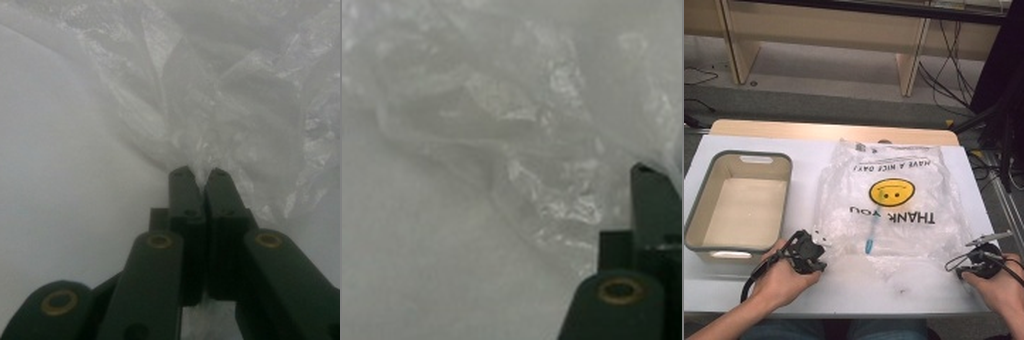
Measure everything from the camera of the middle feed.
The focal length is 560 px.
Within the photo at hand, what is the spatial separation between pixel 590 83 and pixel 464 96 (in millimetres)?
23

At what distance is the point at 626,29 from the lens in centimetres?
10.9

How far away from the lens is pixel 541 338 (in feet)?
0.358

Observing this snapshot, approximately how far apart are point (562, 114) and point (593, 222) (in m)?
0.021

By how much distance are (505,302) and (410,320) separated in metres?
0.019

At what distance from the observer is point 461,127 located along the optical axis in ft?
0.335

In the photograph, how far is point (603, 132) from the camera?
0.101 m

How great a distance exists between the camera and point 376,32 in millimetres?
110

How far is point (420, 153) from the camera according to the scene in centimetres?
10.1

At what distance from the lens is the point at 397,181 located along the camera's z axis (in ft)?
0.393

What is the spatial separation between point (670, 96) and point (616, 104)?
0.034 ft

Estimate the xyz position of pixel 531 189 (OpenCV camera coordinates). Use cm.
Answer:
(0.4, 0.3, 9.7)

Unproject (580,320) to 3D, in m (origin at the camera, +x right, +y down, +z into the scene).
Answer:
(0.008, 0.018, 0.067)

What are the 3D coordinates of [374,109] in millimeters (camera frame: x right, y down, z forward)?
(-23, -11, 104)

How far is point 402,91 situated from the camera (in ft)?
0.344

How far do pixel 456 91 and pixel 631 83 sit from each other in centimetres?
3.2

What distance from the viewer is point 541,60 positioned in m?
0.108

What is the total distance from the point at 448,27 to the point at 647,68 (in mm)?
39
